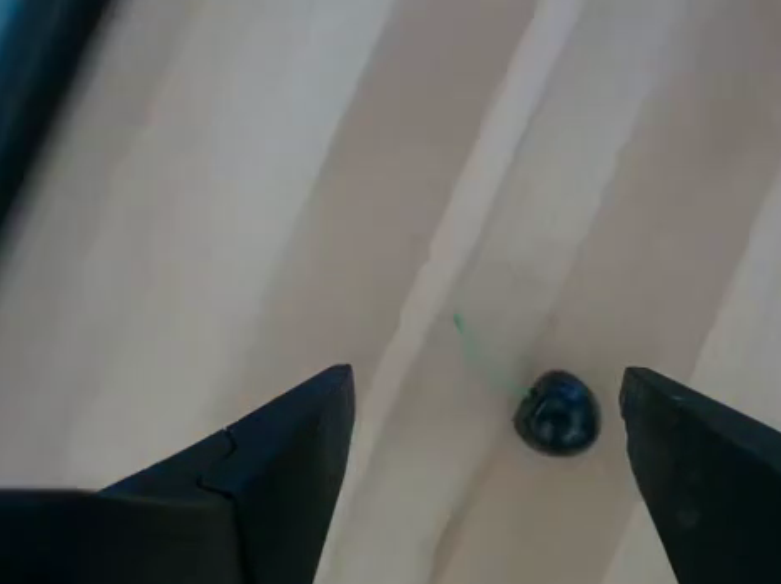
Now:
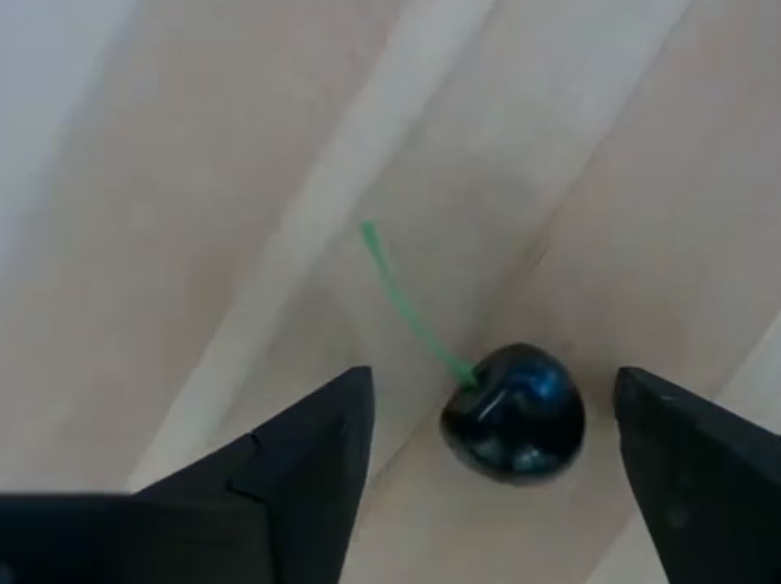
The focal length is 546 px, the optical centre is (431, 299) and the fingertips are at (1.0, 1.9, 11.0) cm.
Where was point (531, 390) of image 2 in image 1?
[565, 396]
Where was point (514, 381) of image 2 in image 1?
[554, 392]
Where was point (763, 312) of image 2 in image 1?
[701, 329]
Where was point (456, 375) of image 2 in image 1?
[517, 394]
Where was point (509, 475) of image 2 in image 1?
[557, 450]
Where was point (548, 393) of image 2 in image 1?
[576, 397]
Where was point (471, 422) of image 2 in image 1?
[531, 419]
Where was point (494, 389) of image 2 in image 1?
[542, 398]
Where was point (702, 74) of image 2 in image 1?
[634, 194]
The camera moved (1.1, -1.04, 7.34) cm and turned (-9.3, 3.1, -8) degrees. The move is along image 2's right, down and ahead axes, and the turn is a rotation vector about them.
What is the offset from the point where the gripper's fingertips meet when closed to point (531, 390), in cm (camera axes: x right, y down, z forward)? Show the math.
In image 1: (565, 396)
Lens distortion: small
With the camera's turn undone = (565, 396) rotated by (9.3, -3.1, 8) degrees = (524, 321)
Shift in y = 321 - 390 = -69 px
Pixels from centre = 321 - 299 = 22 px
Depth = (focal length * move down - pixels from centre * move ahead) / shift = (546 * (-1.04) - 22 * 7.34) / (-69) = (-567.84 - 161.48) / (-69) = -729.32 / (-69) = 10.6 cm
Right of the camera = (x - centre x) * depth / focal length = (531 - 431) * 10.6 / 546 = 1.9 cm
Down from the camera = (y - centre y) * depth / focal length = (390 - 299) * 10.6 / 546 = 1.8 cm
Offset = (right, down, depth) - fingertips = (1.9, 1.8, 10.6) - (1.0, 1.9, 11.0) = (0.9, -0.1, -0.4) cm
Between the fingers? yes
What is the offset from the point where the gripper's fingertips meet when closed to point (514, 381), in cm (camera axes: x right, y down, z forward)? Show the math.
In image 1: (554, 392)
Lens distortion: small
With the camera's turn undone = (554, 392) rotated by (9.3, -3.1, 8) degrees = (514, 316)
Shift in y = 316 - 381 = -65 px
Pixels from centre = 316 - 299 = 17 px
Depth = (focal length * move down - pixels from centre * move ahead) / shift = (546 * (-1.04) - 17 * 7.34) / (-65) = (-567.84 - 124.78) / (-65) = -692.62 / (-65) = 10.7 cm
Right of the camera = (x - centre x) * depth / focal length = (514 - 431) * 10.7 / 546 = 1.6 cm
Down from the camera = (y - centre y) * depth / focal length = (381 - 299) * 10.7 / 546 = 1.6 cm
Offset = (right, down, depth) - fingertips = (1.6, 1.6, 10.7) - (1.0, 1.9, 11.0) = (0.6, -0.3, -0.3) cm
Between the fingers? yes
